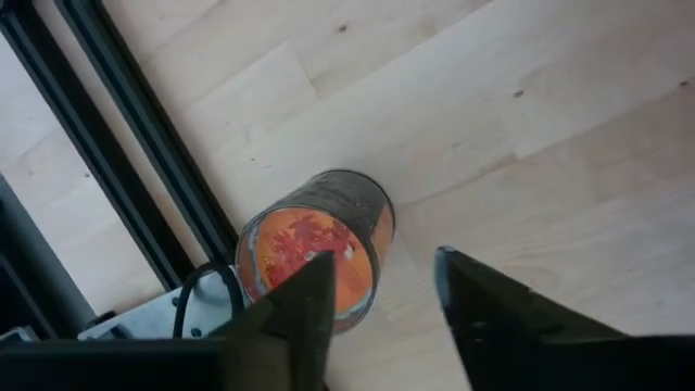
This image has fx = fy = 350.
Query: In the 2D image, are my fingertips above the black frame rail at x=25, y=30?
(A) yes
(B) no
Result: (B)
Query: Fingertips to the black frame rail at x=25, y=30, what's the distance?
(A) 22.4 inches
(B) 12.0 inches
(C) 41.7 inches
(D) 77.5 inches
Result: (B)
